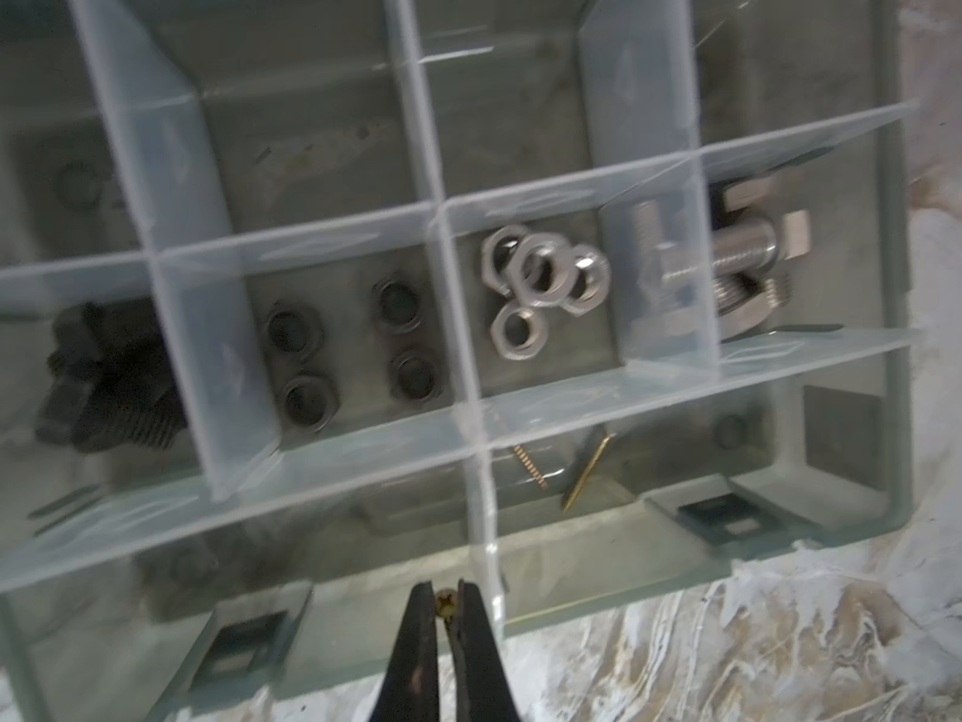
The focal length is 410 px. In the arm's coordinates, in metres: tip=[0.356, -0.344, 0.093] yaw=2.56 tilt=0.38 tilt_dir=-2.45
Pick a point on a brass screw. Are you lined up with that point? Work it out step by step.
Brass screw: pixel (608, 434)
Going straight down, the gripper lands at: (423, 485)
Error right in the picture ~ 0.081 m
Error up in the picture ~ 0.019 m
Picture right, in the arm's axes = (cos(yaw), sin(yaw)) = (cos(2.56), sin(2.56)) = (-0.836, 0.549)
Picture up, in the arm's axes = (-sin(yaw), cos(yaw)) = (-0.549, -0.836)
Move = error right * picture right + error up * picture up = 0.081 * (-0.836, 0.549) + 0.019 * (-0.549, -0.836) = (-0.078, 0.029) m
Goal = tip + move = (0.356, -0.344) + (-0.078, 0.029) = (0.278, -0.315) m
Distance to move = sqrt((-0.078)**2 + 0.029**2) = 0.083 m
Lined up (within 0.02 m)? 0.083 >= 0.02, so no
